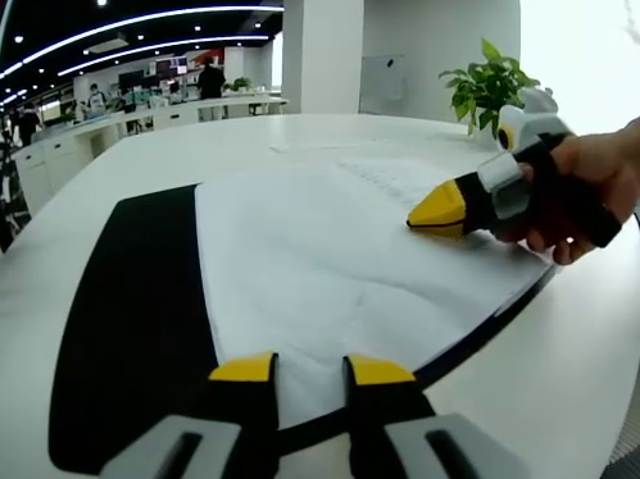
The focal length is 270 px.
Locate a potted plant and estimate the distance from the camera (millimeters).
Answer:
(488, 85), 634 millimeters

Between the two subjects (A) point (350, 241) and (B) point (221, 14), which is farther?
(B) point (221, 14)

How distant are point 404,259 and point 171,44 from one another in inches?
291.40

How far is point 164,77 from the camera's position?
3.539 metres

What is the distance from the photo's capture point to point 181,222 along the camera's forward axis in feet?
0.771

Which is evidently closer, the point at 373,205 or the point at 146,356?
the point at 146,356

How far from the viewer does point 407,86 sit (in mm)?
2767

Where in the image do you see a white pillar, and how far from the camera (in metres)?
[322, 33], 2.203 metres

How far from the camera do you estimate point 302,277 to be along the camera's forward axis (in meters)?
0.172

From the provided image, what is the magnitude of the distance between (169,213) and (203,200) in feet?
0.134

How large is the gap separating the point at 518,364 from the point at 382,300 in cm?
9.7

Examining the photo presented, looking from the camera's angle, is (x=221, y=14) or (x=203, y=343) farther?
(x=221, y=14)

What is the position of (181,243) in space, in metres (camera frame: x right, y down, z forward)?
(-0.115, 0.004, 0.204)

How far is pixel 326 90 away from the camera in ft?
8.490

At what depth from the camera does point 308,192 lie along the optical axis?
0.936 ft

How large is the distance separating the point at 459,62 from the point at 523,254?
292.8 centimetres

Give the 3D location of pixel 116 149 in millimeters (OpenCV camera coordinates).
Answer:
(-588, -259, 583)

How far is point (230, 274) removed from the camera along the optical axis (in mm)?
173

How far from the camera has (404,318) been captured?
0.142m
